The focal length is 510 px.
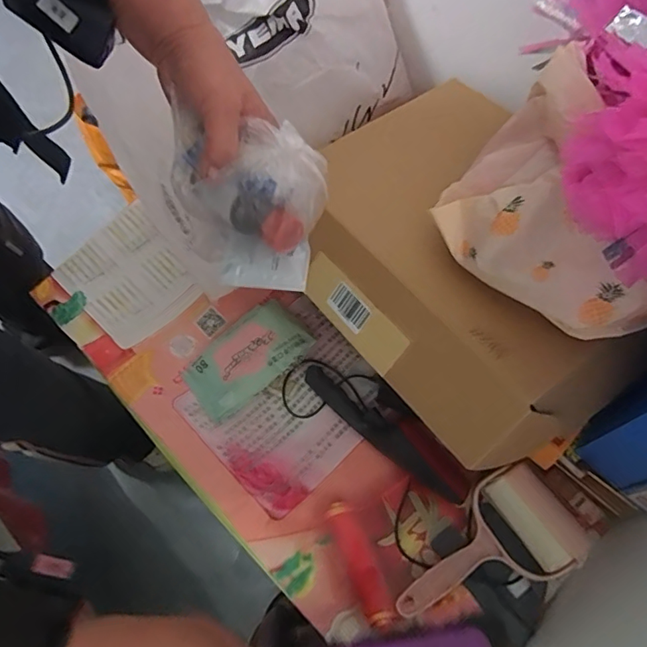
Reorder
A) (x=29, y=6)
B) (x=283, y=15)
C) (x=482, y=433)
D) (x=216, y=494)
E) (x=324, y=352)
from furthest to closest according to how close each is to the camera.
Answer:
1. (x=324, y=352)
2. (x=216, y=494)
3. (x=283, y=15)
4. (x=482, y=433)
5. (x=29, y=6)

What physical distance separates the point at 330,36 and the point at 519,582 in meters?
0.63

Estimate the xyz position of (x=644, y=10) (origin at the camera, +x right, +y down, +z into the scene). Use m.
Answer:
(0.197, -0.193, 0.315)

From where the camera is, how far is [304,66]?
549 millimetres

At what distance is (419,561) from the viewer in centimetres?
57.5

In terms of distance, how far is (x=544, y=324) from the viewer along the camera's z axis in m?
0.43

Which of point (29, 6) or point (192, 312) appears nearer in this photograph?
point (29, 6)

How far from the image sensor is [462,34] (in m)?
0.61

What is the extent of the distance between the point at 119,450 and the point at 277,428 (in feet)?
1.47

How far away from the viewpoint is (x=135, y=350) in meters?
0.68

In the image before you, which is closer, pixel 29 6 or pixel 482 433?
pixel 29 6

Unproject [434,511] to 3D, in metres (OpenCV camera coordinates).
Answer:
(0.131, 0.224, 0.594)

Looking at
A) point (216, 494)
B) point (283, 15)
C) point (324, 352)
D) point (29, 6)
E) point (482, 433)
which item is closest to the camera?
point (29, 6)

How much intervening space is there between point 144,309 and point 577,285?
1.804 feet

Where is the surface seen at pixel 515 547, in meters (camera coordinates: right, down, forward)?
(0.210, 0.245, 0.545)

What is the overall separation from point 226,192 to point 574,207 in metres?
0.24

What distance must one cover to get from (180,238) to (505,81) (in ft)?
1.41

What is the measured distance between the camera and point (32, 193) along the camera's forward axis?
1.27 meters

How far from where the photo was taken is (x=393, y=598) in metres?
0.55

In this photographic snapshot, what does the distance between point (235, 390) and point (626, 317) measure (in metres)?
0.44

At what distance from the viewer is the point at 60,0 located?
0.34 meters

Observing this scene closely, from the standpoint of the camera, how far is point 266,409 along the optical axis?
2.169ft

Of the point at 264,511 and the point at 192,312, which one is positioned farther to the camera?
the point at 192,312
